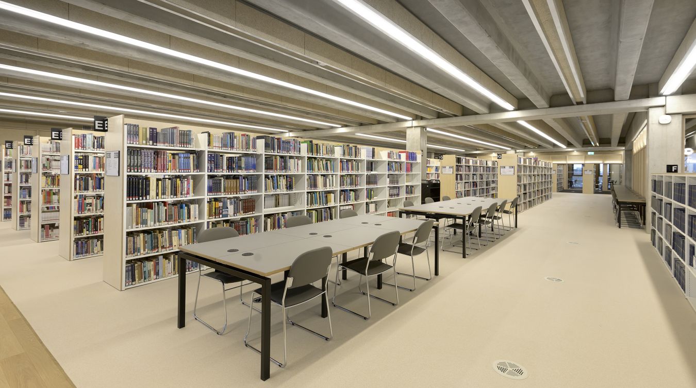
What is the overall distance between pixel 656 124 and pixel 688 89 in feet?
2.95

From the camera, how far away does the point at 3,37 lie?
4.42 metres

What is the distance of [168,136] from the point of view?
4.64 metres

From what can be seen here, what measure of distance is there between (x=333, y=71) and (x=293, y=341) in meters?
4.59

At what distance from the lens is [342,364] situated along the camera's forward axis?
2.62 m

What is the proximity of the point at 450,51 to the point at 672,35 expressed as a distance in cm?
344

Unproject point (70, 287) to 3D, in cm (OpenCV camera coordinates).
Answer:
(-357, 120, 434)

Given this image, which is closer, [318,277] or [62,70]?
[318,277]

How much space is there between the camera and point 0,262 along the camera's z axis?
5430 mm

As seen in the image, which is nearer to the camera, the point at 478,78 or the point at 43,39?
the point at 43,39

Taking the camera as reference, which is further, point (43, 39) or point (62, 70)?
point (62, 70)

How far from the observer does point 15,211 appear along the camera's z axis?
8.27m

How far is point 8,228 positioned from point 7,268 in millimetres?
4783

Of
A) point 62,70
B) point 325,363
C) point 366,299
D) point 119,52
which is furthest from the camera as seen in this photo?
point 62,70

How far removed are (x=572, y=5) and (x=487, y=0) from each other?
3.98ft

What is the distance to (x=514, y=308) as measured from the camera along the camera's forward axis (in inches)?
146

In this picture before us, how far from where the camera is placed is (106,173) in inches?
177

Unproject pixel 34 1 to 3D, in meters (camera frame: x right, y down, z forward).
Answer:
(-3.29, -2.02, 3.53)

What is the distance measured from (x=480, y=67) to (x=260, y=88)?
441 cm

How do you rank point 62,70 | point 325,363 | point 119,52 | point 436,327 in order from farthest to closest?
point 62,70
point 119,52
point 436,327
point 325,363

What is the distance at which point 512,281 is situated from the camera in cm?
463

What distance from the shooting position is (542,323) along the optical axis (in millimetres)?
3330

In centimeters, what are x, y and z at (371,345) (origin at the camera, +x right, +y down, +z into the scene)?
(20, 131, 291)
